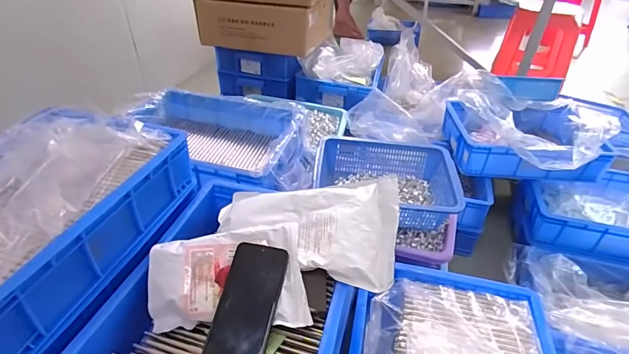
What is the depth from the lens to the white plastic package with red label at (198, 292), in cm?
52.7
